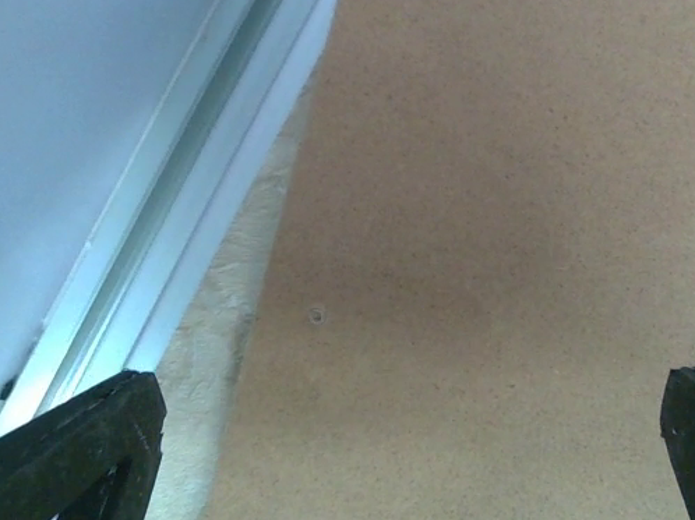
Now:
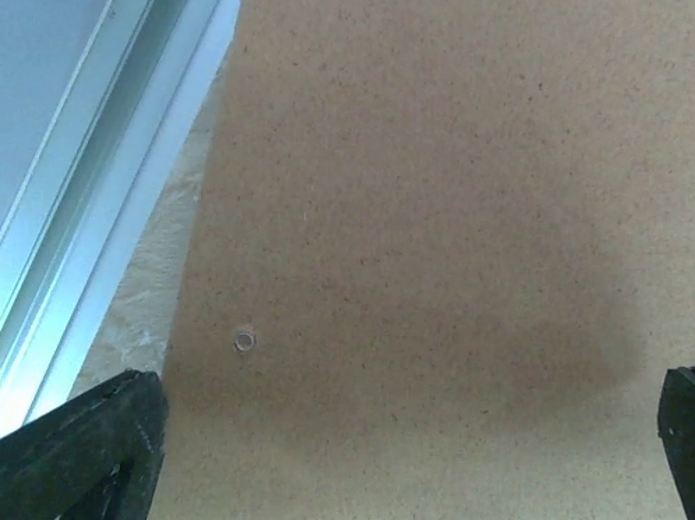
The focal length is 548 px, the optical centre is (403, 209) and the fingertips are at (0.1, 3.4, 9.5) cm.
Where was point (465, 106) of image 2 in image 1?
[503, 132]
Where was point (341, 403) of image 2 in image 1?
[392, 373]
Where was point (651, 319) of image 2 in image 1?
[654, 315]
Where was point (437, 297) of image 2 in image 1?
[475, 288]
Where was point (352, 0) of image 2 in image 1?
[414, 44]
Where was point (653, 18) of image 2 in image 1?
[660, 65]
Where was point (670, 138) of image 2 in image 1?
[673, 164]
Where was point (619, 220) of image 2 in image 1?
[628, 230]
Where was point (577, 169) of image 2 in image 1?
[594, 187]
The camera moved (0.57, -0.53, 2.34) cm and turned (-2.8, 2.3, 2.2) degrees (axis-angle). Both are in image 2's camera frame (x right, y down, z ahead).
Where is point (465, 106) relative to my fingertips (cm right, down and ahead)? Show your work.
In image 1: (503, 132)
Lens distortion: small
Without the rotation = (503, 132) rotated by (2.8, -2.3, -2.2) degrees = (478, 102)
Disparity in x = 478 − 465 = 13 px
Pixels from centre = 478 − 403 = 75 px
Depth = (focal length × move right − pixels from centre × move ahead) / disparity = (548 × 0.57 − 75 × 2.34) / 13 = (312.36 − 175.5) / 13 = 136.86 / 13 = 10.5 cm
Right of the camera = (x − centre x) × depth / focal length = (465 − 403) × 10.5 / 548 = 1.2 cm
Down from the camera = (y − centre y) × depth / focal length = (106 − 209) × 10.5 / 548 = -2.0 cm
From the fingertips = (right, down, depth) − fingertips = (1.2, -2.0, 10.5) − (0.1, 3.4, 9.5) = (1.1, -5.4, 1.0) cm
Between the fingers? no
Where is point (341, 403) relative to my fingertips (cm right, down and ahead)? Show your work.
In image 1: (392, 373)
Lens distortion: small
Without the rotation = (392, 373) rotated by (2.8, -2.3, -2.2) degrees = (376, 345)
Disparity in y = 345 − 403 = -58 px
Pixels from centre = 345 − 209 = 136 px
Depth = (focal length × move down − pixels from centre × move ahead) / disparity = (548 × (-0.53) − 136 × 2.34) / (-58) = (-290.44 − 318.24) / (-58) = -608.68 / (-58) = 10.5 cm
Right of the camera = (x − centre x) × depth / focal length = (341 − 403) × 10.5 / 548 = -1.2 cm
Down from the camera = (y − centre y) × depth / focal length = (403 − 209) × 10.5 / 548 = 3.7 cm
From the fingertips = (right, down, depth) − fingertips = (-1.2, 3.7, 10.5) − (0.1, 3.4, 9.5) = (-1.3, 0.3, 1.0) cm
Between the fingers? maybe
